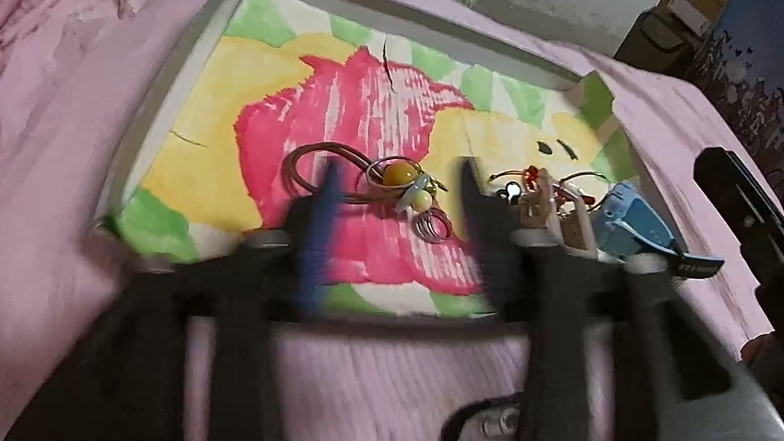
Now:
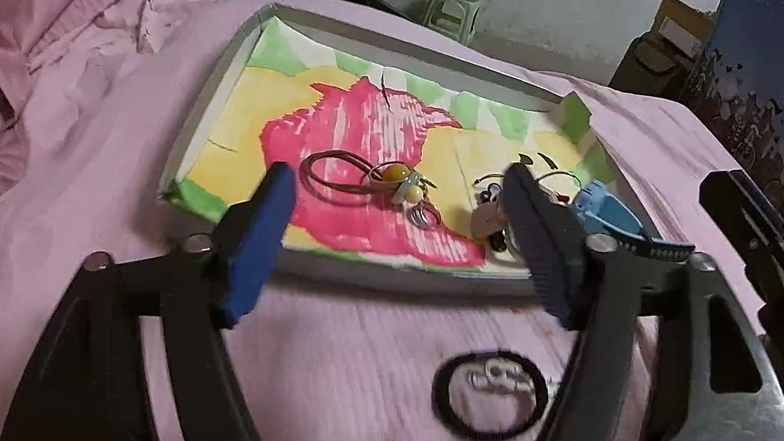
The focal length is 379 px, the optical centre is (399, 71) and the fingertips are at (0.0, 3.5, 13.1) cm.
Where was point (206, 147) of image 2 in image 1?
[167, 141]
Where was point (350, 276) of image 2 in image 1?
[342, 314]
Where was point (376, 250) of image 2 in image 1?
[375, 279]
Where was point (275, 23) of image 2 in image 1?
out of view
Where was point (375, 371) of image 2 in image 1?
[372, 429]
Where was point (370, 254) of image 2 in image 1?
[367, 287]
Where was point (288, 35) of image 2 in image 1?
out of view
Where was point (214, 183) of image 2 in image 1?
[174, 191]
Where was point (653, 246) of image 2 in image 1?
[683, 262]
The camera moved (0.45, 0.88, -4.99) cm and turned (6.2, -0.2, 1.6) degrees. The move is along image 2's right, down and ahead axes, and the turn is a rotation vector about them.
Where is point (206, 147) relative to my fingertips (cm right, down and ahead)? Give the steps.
Same point in image 1: (167, 141)
Lens distortion: large, but it mostly cancels out here
Without the rotation = (167, 141) rotated by (-6.2, 0.2, -1.6) degrees = (165, 191)
Shift in y = 191 - 147 = 44 px
Pixels from centre = 191 - 71 = 120 px
Depth = (focal length * move down - pixels from centre * move ahead) / shift = (379 * 0.88 - 120 * (-4.99)) / 44 = (333.52 - (-598.8)) / 44 = 932.32 / 44 = 21.2 cm
Right of the camera ≈ -12.1 cm
Down from the camera ≈ 4.7 cm
Offset = (right, down, depth) - fingertips = (-12.1, 4.7, 21.2) - (0.0, 3.5, 13.1) = (-12.1, 1.2, 8.1) cm
Between the fingers? no
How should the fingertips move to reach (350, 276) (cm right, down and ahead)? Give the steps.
Same point in image 1: (342, 314)
Lens distortion: too large to triangulate
Estimated depth ≈ 15.6 cm
Right of the camera ≈ -2.3 cm
Down from the camera ≈ 9.5 cm
Offset = (right, down, depth) - fingertips = (-2.3, 9.5, 15.6) - (0.0, 3.5, 13.1) = (-2.3, 6.0, 2.5) cm
Between the fingers? no
